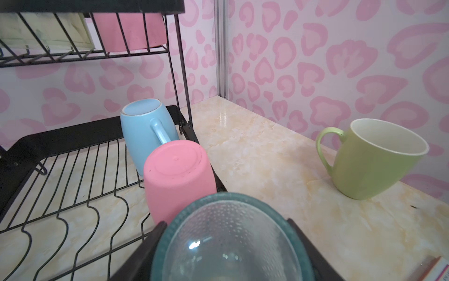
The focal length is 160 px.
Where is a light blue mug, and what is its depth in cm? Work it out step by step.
Position in the image: (145, 131)
Edges: (126, 143), (174, 125)
Apparent size = sqrt((174 - 126)^2 + (143 - 125)^2) = 51 px
Actual size: about 7.4 cm
Distance = focal length * actual size / apparent size = 160 * 7.4 / 51 = 23.2 cm
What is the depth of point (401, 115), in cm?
30.0
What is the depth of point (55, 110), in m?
0.356
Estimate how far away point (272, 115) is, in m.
0.523
